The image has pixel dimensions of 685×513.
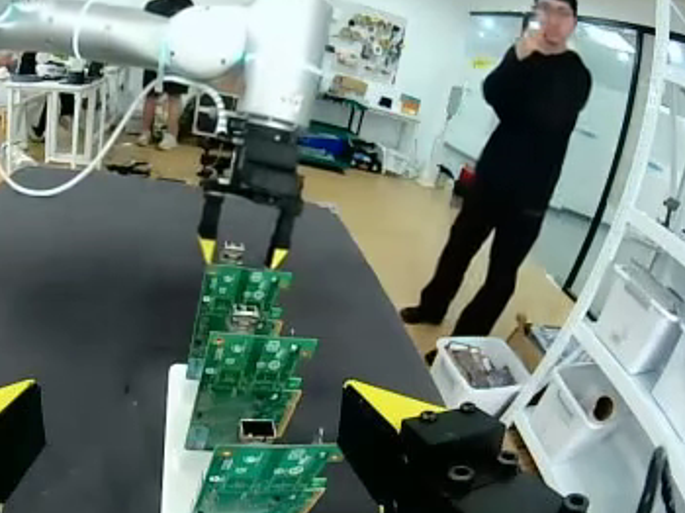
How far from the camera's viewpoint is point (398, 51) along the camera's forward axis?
446.5cm

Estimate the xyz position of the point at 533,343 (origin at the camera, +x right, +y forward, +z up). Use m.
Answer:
(0.846, 1.626, -0.360)

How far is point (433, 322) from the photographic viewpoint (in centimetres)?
206.3

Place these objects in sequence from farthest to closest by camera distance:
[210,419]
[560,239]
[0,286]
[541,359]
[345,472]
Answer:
[560,239] > [541,359] > [0,286] > [345,472] > [210,419]

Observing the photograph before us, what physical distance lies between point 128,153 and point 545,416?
3297 mm

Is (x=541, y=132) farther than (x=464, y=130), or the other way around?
(x=464, y=130)

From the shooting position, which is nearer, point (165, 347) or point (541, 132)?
point (165, 347)

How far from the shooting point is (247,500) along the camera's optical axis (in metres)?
0.19

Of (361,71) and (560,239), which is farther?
(361,71)

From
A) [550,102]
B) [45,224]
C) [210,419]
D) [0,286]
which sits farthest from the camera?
[550,102]

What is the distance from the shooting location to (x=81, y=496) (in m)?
0.22

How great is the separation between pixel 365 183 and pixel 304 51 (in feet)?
11.97

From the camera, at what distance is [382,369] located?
1.548 ft

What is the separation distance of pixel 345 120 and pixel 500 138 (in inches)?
129.80

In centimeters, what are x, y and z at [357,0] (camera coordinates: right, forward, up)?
(37.0, 408.0, 283.1)

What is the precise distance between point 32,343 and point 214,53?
399 millimetres

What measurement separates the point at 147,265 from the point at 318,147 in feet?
12.62

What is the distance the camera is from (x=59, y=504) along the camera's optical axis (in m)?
0.20

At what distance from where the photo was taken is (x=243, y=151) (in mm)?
486

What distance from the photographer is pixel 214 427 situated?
26.0cm

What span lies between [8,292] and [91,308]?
0.347 feet

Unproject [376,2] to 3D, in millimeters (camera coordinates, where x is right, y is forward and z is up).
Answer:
(602, 4147, 2842)

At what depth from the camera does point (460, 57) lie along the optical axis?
4.73 meters
